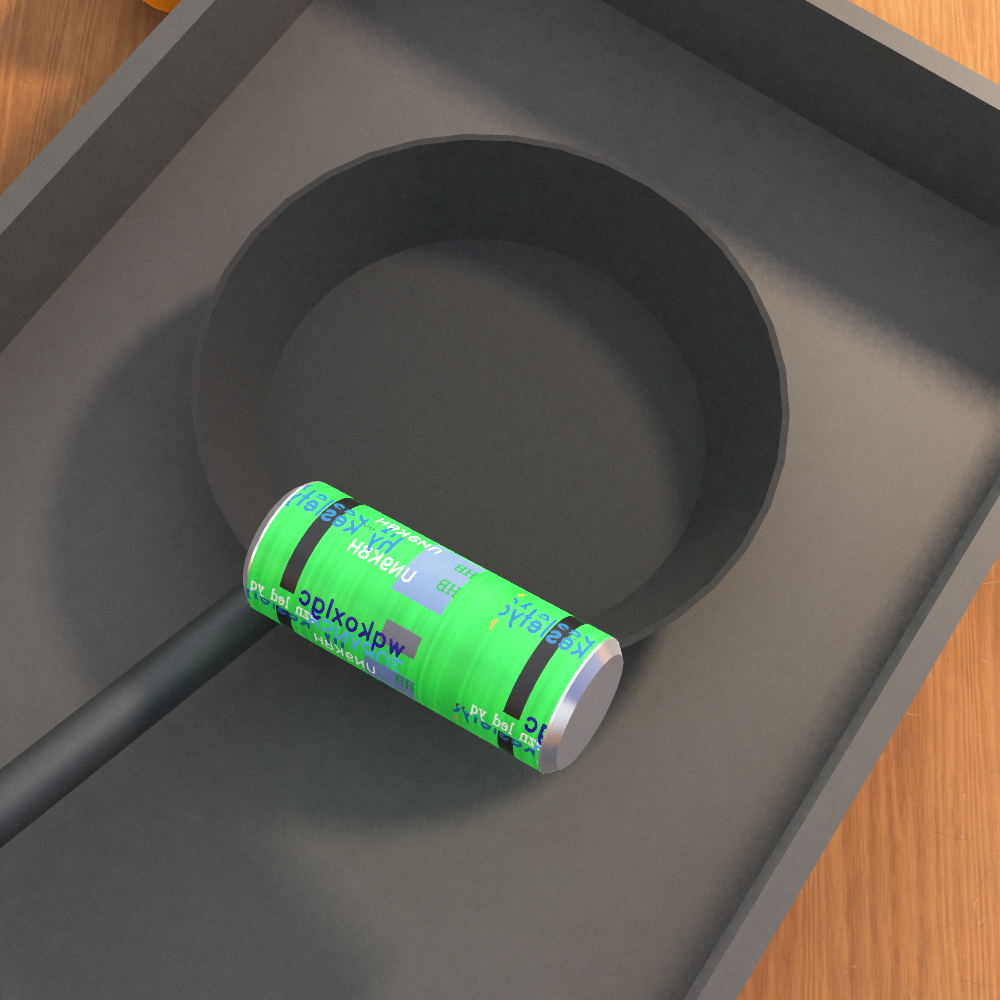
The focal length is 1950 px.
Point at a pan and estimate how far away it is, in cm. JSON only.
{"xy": [471, 399], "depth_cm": 82.4}
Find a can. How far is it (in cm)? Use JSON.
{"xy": [433, 625], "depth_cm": 67.3}
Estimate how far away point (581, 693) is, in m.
0.66
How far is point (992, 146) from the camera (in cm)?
84.2
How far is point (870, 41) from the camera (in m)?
0.83
